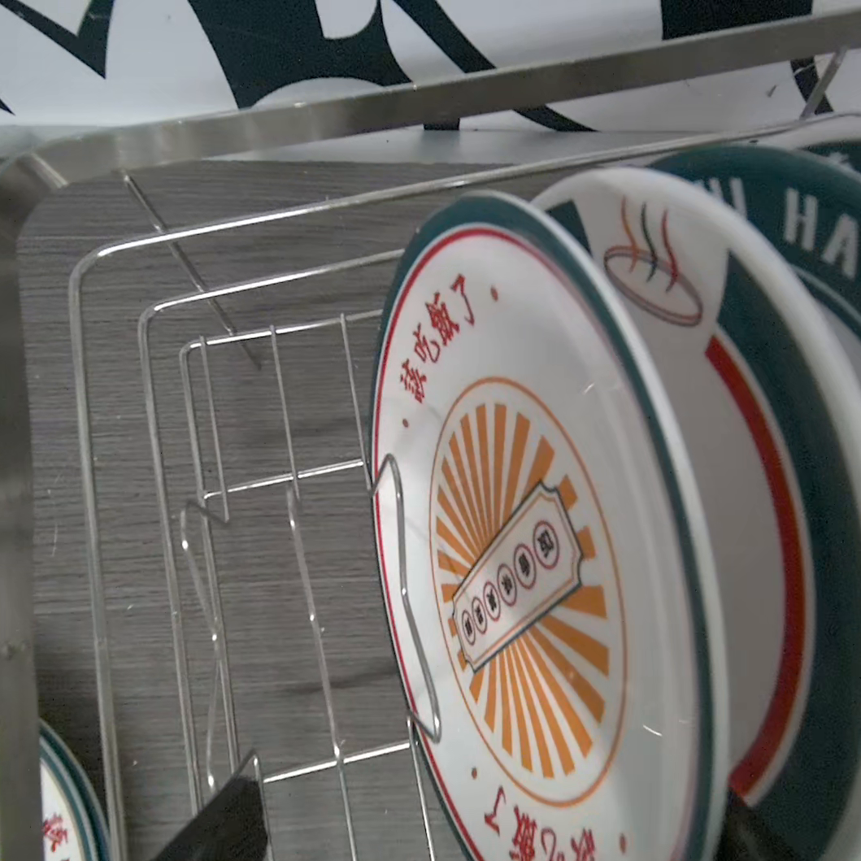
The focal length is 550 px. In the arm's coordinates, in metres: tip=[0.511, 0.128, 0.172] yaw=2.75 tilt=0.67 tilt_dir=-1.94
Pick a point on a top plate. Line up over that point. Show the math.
Top plate: at (553, 563)
Spot straight below the gripper: (476, 717)
Offset right in the picture ~ 0.020 m
Offset up in the picture ~ 0.042 m
Picture right, in the arm's axes = (cos(yaw), sin(yaw)) = (cos(2.75), sin(2.75)) = (-0.924, 0.382)
Picture up, in the arm's axes = (-sin(yaw), cos(yaw)) = (-0.382, -0.924)
Move = offset right * picture right + offset up * picture up = 0.020 * (-0.924, 0.382) + 0.042 * (-0.382, -0.924) = (-0.035, -0.031) m
New position = tip + move = (0.511, 0.128) + (-0.035, -0.031) = (0.476, 0.097) m
Length of the move = sqrt((-0.035)**2 + (-0.031)**2) = 0.047 m
Lined up before the move (within 0.02 m)? 0.047 >= 0.02, so no
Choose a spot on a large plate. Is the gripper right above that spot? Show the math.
Large plate: at (781, 432)
Spot straight below the gripper: (476, 717)
Offset right in the picture ~ 0.056 m
Offset up in the picture ~ 0.060 m
Picture right, in the arm's axes = (cos(yaw), sin(yaw)) = (cos(2.75), sin(2.75)) = (-0.924, 0.382)
Picture up, in the arm's axes = (-sin(yaw), cos(yaw)) = (-0.382, -0.924)
Move = offset right * picture right + offset up * picture up = 0.056 * (-0.924, 0.382) + 0.060 * (-0.382, -0.924) = (-0.075, -0.034) m
New position = tip + move = (0.511, 0.128) + (-0.075, -0.034) = (0.436, 0.094) m
Length of the move = sqrt((-0.075)**2 + (-0.034)**2) = 0.082 m
Lined up (within 0.02 m)? 0.082 >= 0.02, so no
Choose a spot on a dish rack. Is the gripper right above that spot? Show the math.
Dish rack: at (830, 35)
Spot straight below the gripper: (476, 717)
Offset right in the picture ~ 0.116 m
Offset up in the picture ~ 0.201 m
Picture right, in the arm's axes = (cos(yaw), sin(yaw)) = (cos(2.75), sin(2.75)) = (-0.924, 0.382)
Picture up, in the arm's axes = (-sin(yaw), cos(yaw)) = (-0.382, -0.924)
Move = offset right * picture right + offset up * picture up = 0.116 * (-0.924, 0.382) + 0.201 * (-0.382, -0.924) = (-0.184, -0.141) m
New position = tip + move = (0.511, 0.128) + (-0.184, -0.141) = (0.327, -0.013) m
Length of the move = sqrt((-0.184)**2 + (-0.141)**2) = 0.232 m
Lined up (within 0.02 m)? 0.232 >= 0.02, so no
